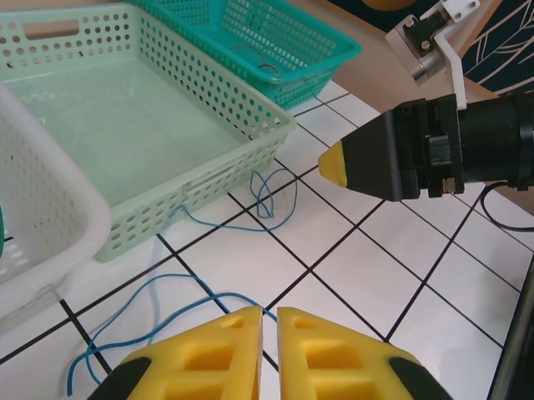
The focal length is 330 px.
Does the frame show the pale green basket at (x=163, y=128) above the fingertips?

yes

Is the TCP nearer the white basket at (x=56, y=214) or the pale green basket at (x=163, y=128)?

the white basket

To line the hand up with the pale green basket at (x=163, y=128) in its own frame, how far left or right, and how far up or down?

left 139 mm, down 36 mm

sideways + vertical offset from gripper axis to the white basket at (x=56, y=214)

left 163 mm, down 48 mm

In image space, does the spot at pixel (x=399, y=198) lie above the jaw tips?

yes

